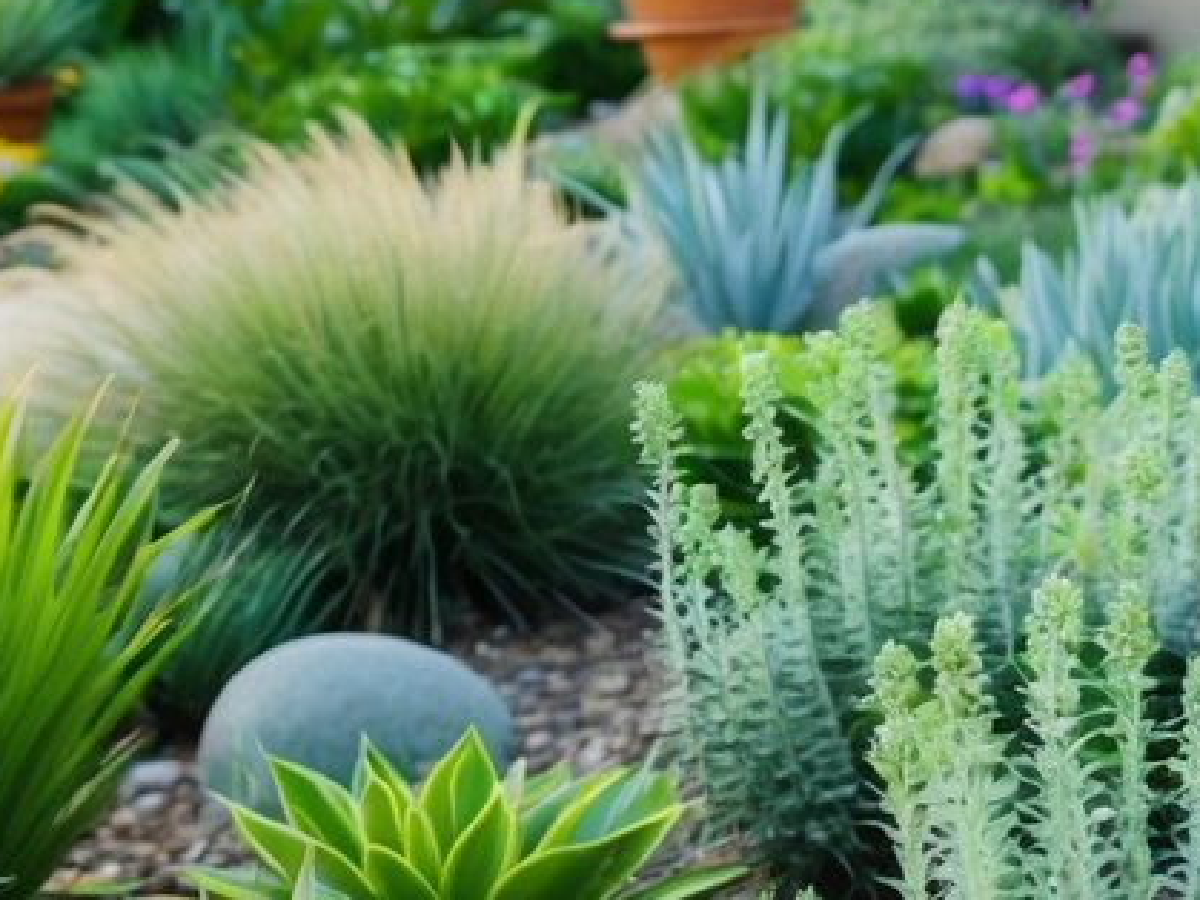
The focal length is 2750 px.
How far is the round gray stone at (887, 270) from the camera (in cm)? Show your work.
Opposite edges: (811, 303), (964, 227)
Actual size ≈ 40.7 cm
Size in pixels = sqrt((964 - 811)^2 + (303 - 227)^2) = 171 px
Depth = focal length * actual size / size in pixels = 2750 * 40.7 / 171 = 654.5 cm
